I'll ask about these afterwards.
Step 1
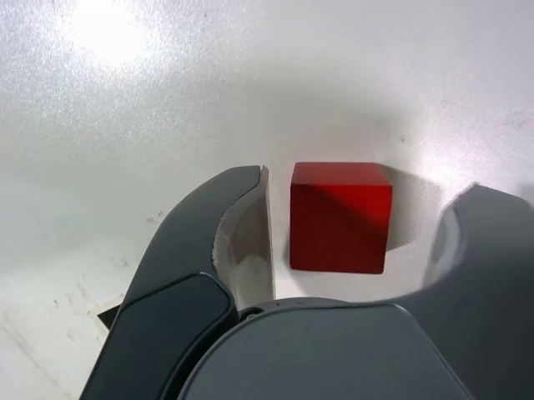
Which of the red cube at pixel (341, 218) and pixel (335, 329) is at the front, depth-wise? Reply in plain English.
pixel (335, 329)
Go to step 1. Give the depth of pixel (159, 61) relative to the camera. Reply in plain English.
16.1 centimeters, roughly.
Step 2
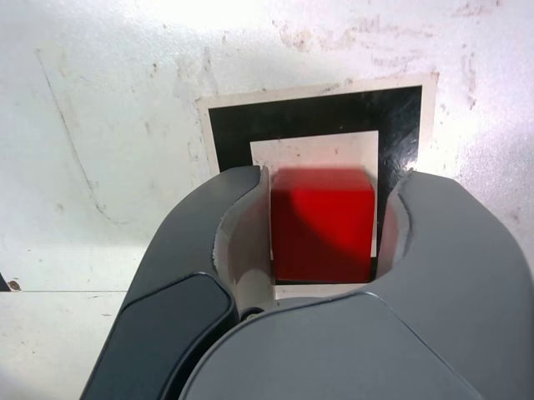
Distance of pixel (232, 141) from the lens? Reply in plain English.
Around 16.2 centimeters.
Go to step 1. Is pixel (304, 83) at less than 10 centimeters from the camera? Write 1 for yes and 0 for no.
0
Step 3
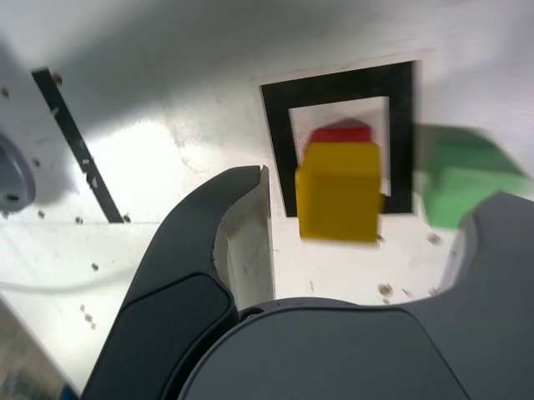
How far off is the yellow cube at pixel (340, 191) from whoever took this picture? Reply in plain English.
Around 16.2 centimeters.
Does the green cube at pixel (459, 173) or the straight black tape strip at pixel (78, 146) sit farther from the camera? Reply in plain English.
The straight black tape strip is further.
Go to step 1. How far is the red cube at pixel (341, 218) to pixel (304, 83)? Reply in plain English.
Best guess: 6.8 centimeters.
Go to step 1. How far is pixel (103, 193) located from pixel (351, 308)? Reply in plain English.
roughly 17.3 centimeters
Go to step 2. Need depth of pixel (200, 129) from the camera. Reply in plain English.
Roughly 16.2 centimeters.
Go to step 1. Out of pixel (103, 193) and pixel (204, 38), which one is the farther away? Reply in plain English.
Farther: pixel (103, 193)
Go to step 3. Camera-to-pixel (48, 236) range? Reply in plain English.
It's roughly 37.3 centimeters from the lens.
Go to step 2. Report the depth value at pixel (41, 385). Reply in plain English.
27.2 centimeters.
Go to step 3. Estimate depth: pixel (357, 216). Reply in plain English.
The depth is 16.4 centimeters.
